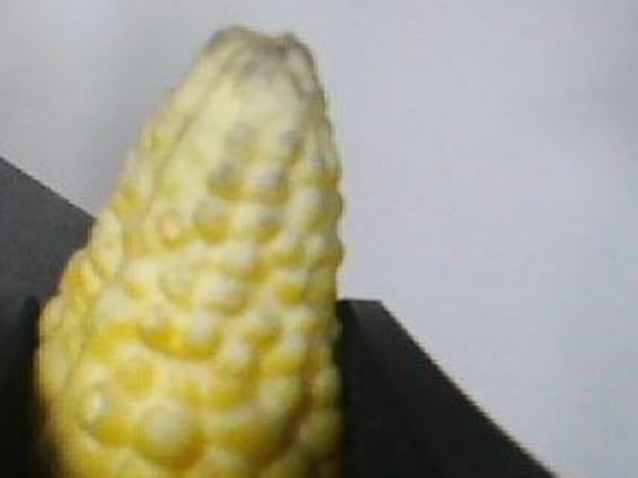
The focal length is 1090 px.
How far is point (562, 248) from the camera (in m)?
0.58
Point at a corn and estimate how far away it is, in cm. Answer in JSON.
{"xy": [185, 334], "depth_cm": 10.0}
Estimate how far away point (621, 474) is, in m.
0.61
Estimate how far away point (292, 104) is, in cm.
10.5
